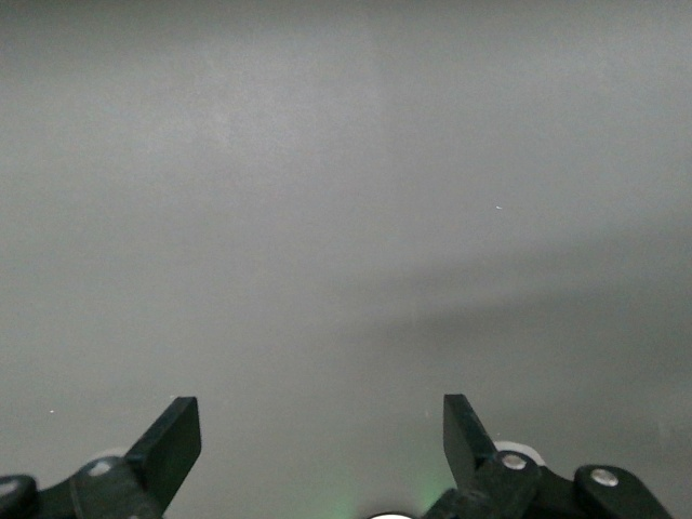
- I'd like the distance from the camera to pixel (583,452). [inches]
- ~25.5 inches
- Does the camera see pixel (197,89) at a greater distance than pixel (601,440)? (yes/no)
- No
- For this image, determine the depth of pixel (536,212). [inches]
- ~22.7 inches
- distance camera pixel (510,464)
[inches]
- ~4.1 inches
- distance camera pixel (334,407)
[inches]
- ~24.9 inches
